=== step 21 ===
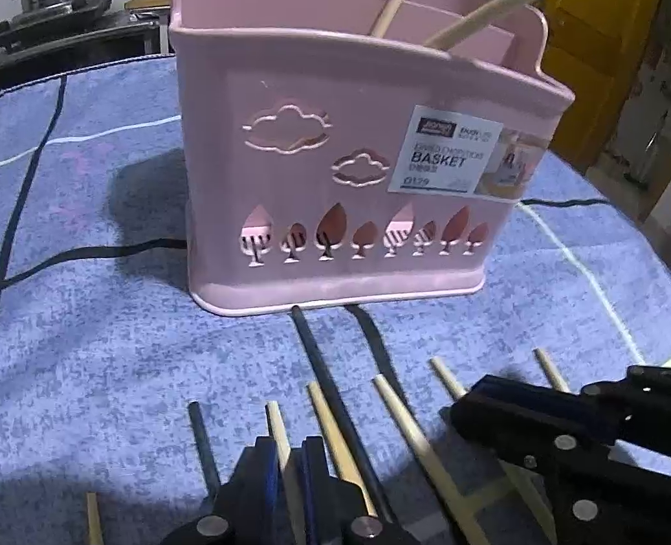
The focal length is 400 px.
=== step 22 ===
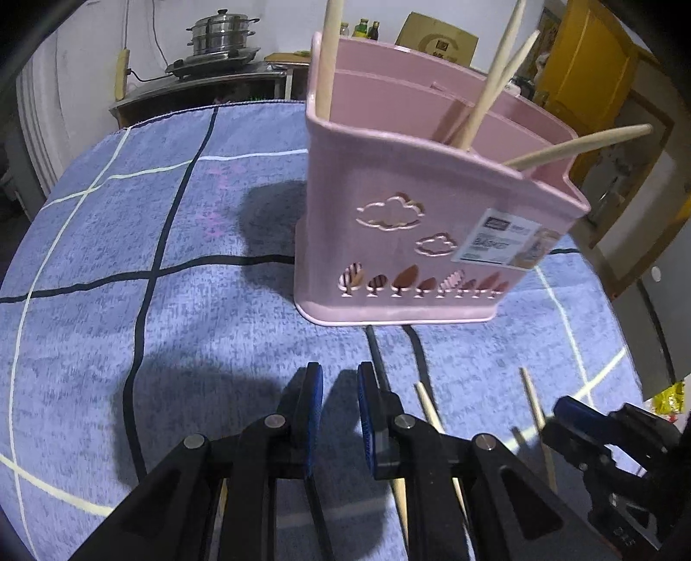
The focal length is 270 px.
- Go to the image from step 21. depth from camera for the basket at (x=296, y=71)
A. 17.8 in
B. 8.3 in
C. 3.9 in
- C
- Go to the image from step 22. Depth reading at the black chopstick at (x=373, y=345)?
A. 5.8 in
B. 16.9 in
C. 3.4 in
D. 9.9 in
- A
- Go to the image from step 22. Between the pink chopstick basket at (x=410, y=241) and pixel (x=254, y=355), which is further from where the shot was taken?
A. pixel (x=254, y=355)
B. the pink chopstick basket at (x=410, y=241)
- A
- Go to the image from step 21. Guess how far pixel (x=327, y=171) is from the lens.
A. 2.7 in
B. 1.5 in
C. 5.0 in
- C
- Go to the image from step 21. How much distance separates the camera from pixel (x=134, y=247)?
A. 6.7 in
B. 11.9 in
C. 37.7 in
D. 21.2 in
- A
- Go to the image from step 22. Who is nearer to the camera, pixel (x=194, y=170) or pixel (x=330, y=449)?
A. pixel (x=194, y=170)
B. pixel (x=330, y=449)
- B
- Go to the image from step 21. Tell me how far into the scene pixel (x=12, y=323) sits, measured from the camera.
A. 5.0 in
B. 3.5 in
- A
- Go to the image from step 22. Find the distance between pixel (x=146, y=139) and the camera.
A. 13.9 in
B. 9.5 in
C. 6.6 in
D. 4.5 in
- B
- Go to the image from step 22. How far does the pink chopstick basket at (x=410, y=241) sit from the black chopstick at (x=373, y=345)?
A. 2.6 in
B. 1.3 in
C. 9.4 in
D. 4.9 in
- A
